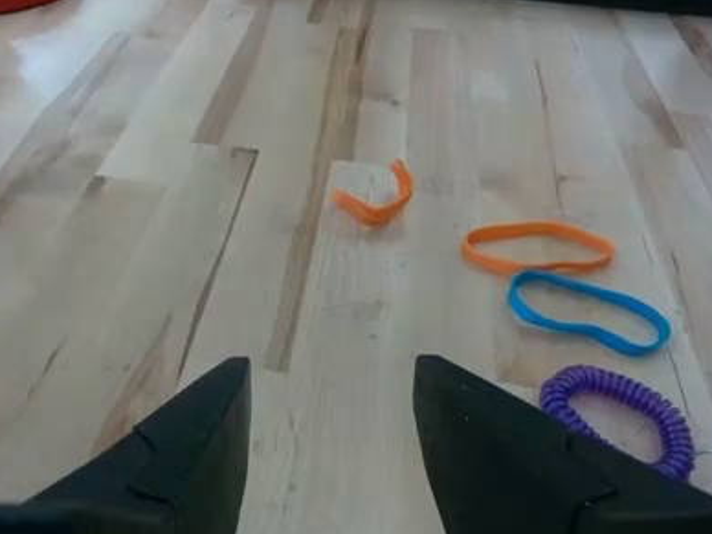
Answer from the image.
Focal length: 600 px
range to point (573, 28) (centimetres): 52.7
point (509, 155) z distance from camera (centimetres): 38.3
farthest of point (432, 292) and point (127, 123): point (127, 123)
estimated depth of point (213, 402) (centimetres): 8.1
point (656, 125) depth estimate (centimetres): 42.8
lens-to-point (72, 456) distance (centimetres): 21.0
